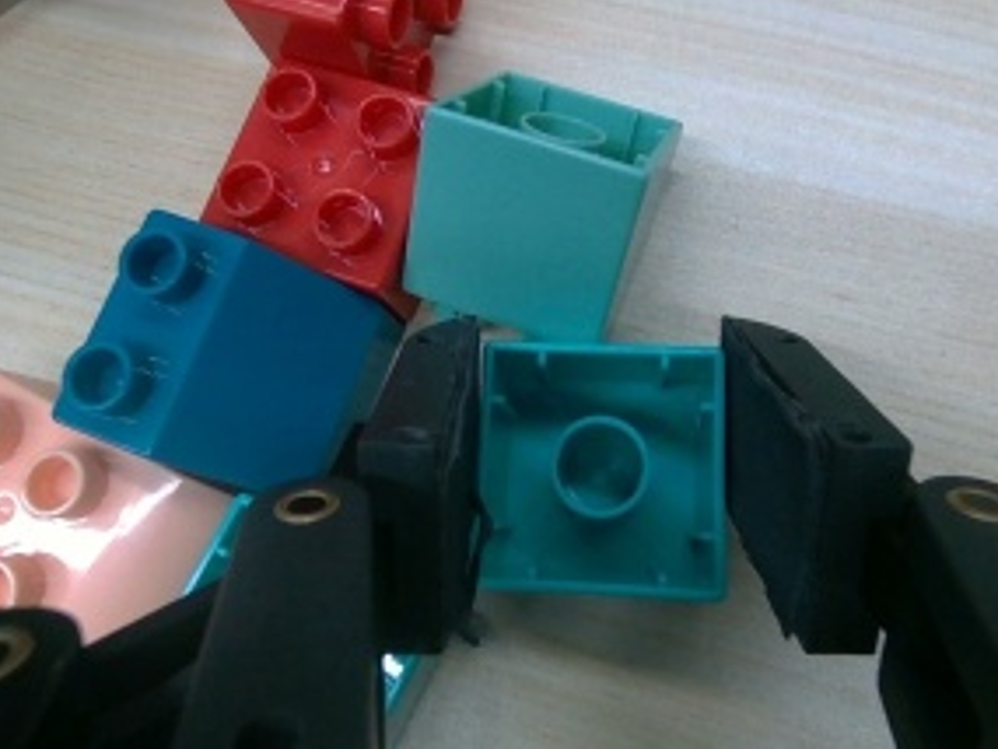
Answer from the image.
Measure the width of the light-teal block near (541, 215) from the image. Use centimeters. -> 3.1
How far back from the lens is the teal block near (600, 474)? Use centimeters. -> 9.1
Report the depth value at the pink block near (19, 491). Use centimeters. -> 10.4
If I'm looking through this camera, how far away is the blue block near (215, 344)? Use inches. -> 4.0
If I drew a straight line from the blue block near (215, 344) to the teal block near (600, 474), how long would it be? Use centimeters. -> 5.4
